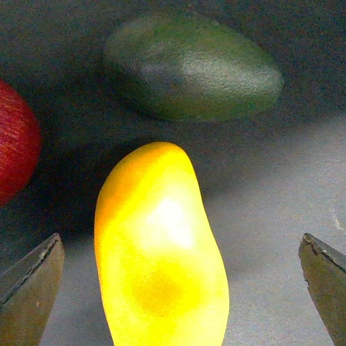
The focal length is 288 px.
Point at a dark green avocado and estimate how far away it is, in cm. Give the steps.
Location: (195, 65)
Opposite edges: (102, 60), (281, 74)
Size in pixels = sqrt((281 - 102)^2 + (74 - 60)^2) = 180 px
Actual size ≈ 9.3 cm
Depth = focal length * actual size / size in pixels = 288 * 9.3 / 180 = 14.9 cm
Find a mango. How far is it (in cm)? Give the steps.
Location: (159, 252)
Opposite edges: (96, 257), (215, 240)
Size in pixels = sqrt((215 - 96)^2 + (257 - 240)^2) = 120 px
Actual size ≈ 5.5 cm
Depth = focal length * actual size / size in pixels = 288 * 5.5 / 120 = 13.2 cm
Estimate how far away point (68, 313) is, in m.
0.16
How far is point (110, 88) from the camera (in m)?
0.19
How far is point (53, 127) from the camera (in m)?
0.18
